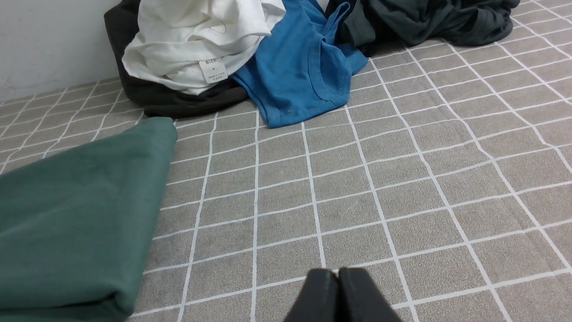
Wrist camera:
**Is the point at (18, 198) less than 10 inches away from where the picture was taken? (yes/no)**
no

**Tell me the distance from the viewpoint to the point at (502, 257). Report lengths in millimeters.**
Estimated at 308 millimeters.

